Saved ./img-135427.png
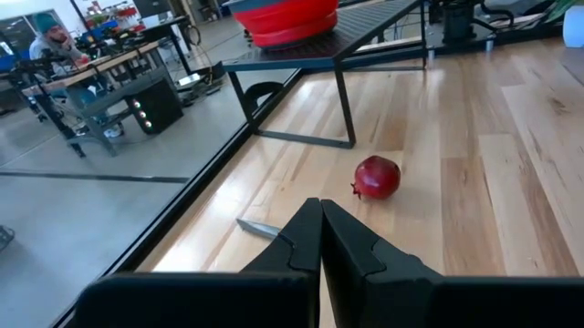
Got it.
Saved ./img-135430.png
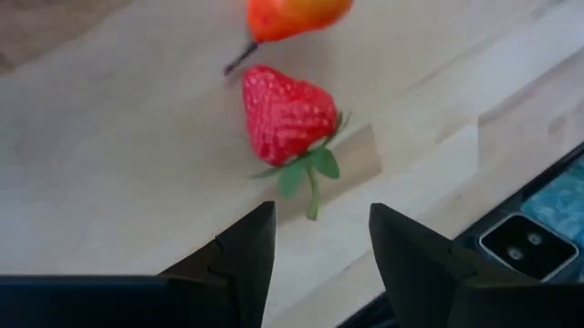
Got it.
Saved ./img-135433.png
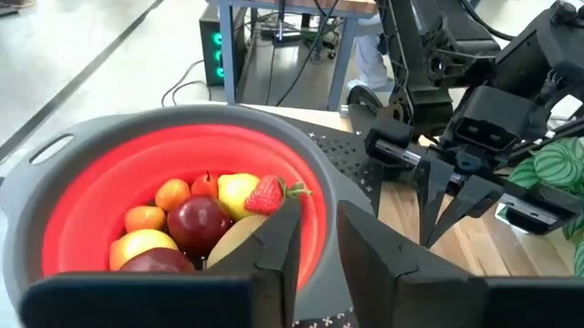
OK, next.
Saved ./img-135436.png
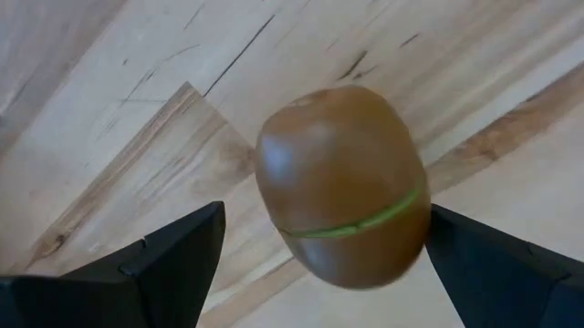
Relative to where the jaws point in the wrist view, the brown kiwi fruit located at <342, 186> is 22 mm up.
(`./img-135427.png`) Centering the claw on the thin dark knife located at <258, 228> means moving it 51 mm left and 127 mm down.
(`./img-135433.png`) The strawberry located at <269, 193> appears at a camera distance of 223 mm.
